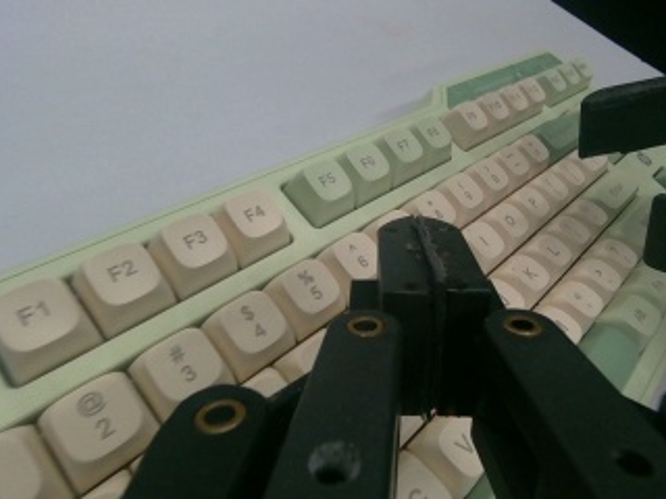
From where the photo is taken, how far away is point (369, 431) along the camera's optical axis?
2.01 inches

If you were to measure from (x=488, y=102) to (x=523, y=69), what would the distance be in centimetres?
7.3

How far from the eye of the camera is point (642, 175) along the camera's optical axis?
22.3 cm

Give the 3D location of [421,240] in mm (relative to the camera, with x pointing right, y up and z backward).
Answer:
(19, 2, -95)

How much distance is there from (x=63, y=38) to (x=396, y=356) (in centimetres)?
23.5

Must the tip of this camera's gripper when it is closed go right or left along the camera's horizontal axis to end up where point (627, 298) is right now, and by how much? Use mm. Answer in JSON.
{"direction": "right", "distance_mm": 91}

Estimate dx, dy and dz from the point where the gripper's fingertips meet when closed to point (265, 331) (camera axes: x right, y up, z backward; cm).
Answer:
(-3.5, -1.8, -0.4)

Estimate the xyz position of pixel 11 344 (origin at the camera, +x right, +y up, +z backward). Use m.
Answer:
(-0.065, -0.019, -0.096)

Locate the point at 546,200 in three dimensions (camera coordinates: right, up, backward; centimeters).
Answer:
(8.9, 2.0, -18.1)

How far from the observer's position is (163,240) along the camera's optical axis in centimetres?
11.7

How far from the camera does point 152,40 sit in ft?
0.773

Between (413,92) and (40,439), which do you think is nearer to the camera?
(40,439)

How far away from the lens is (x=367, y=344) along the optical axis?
0.217 feet

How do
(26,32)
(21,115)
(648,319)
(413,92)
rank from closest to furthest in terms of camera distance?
(648,319), (21,115), (26,32), (413,92)

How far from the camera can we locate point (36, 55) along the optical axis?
208 mm

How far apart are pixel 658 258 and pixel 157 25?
0.824 feet

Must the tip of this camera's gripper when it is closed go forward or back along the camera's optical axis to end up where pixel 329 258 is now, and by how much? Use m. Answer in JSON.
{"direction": "forward", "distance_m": 0.020}

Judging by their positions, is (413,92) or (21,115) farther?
(413,92)

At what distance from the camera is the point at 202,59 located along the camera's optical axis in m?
0.236

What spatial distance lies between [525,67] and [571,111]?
0.039m

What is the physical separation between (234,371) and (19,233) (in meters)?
0.097

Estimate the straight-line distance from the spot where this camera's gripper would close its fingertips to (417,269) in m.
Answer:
0.026

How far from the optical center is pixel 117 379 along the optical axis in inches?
3.86

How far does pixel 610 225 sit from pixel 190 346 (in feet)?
0.590

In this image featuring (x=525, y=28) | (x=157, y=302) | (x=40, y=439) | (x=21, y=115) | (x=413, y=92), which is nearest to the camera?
(x=40, y=439)

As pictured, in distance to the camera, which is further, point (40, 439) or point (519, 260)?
point (519, 260)

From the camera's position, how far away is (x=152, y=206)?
0.173 meters
